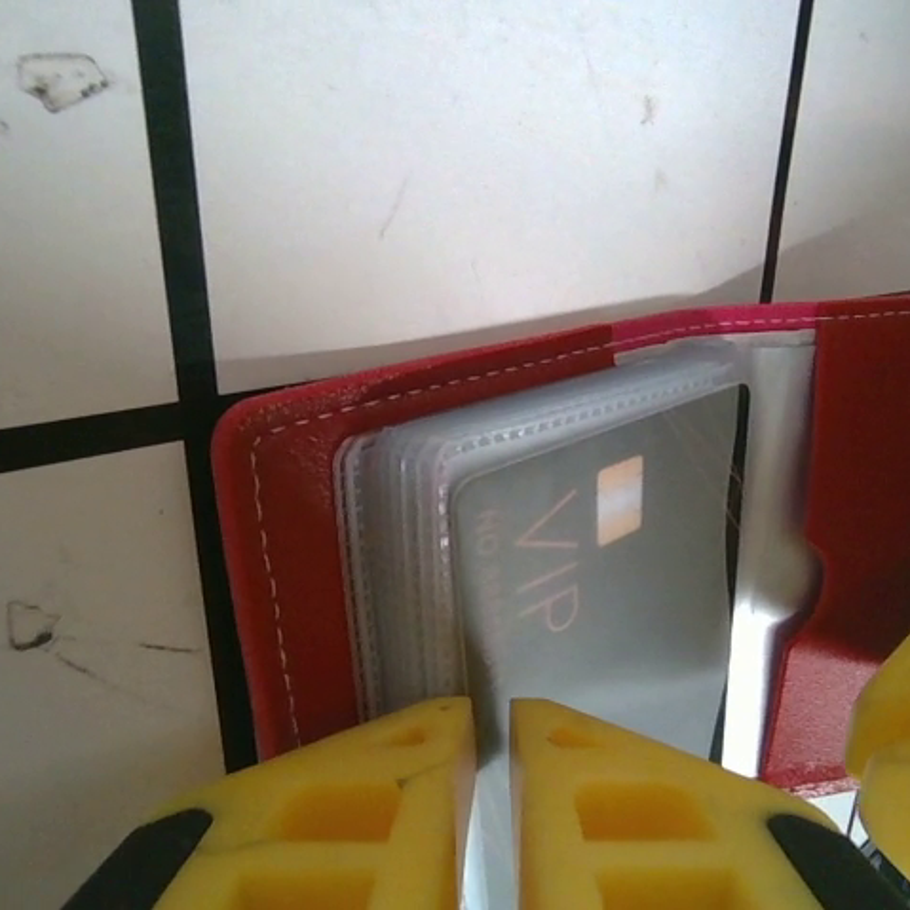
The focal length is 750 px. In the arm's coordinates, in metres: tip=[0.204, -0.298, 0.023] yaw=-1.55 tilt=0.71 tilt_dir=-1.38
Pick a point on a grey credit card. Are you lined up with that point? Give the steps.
Grey credit card: pixel (614, 568)
Spot straight below the gripper: (486, 730)
Offset right in the picture: about 0.022 m
Offset up in the picture: about 0.016 m
Picture right, in the arm's axes = (cos(yaw), sin(yaw)) = (cos(-1.55), sin(-1.55)) = (0.021, -1.000)
Picture up, in the arm's axes = (-sin(yaw), cos(yaw)) = (1.000, 0.021)
Move = offset right * picture right + offset up * picture up = 0.022 * (0.021, -1.000) + 0.016 * (1.000, 0.021) = (0.016, -0.022) m
Goal = tip + move = (0.204, -0.298) + (0.016, -0.022) = (0.220, -0.320) m
Distance to move = sqrt(0.016^2 + (-0.022)^2) = 0.027 m
Lined up (within 0.02 m)? 0.027 >= 0.02, so no
